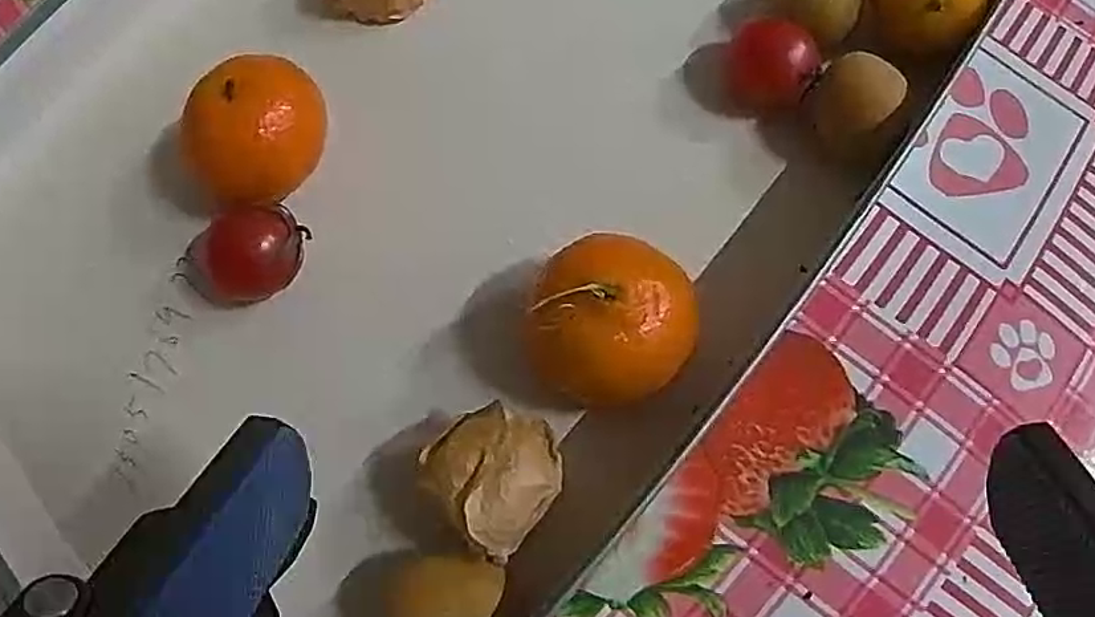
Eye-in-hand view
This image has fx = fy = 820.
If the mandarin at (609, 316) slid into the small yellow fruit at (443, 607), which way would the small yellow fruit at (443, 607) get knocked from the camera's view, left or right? left
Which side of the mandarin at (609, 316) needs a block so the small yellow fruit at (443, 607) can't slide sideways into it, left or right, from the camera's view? left
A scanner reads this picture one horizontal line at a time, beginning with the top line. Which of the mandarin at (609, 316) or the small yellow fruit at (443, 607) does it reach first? the mandarin
